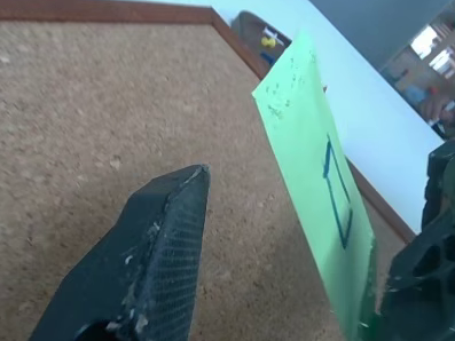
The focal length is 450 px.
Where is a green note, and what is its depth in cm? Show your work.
Pixel: (289, 96)
Edges: (279, 59), (367, 334)
Size in the image = √((367 − 279)² + (334 − 59)²) = 289 px
Real size ≈ 6.6 cm
Depth = focal length × real size ÷ size in the image = 450 × 6.6 ÷ 289 = 10.3 cm
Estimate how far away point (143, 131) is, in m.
0.20
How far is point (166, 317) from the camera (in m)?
0.07
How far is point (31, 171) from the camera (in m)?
0.15
